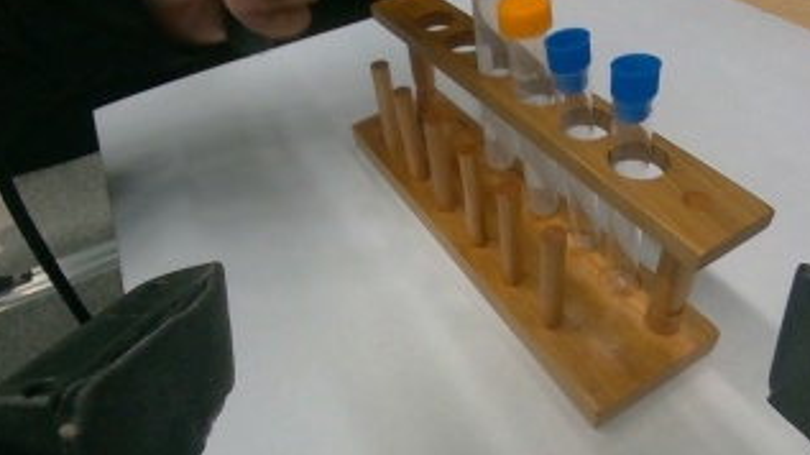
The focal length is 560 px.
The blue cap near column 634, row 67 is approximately 1.5 cm in width.
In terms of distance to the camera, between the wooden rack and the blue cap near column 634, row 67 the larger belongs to the wooden rack.
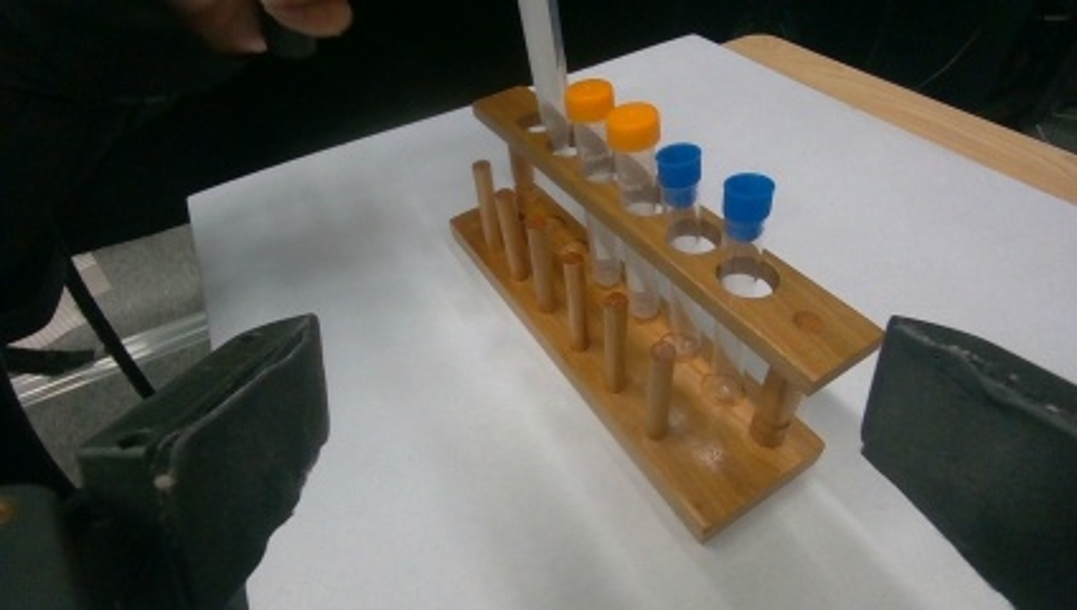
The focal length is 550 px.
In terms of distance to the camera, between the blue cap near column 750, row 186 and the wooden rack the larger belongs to the wooden rack.
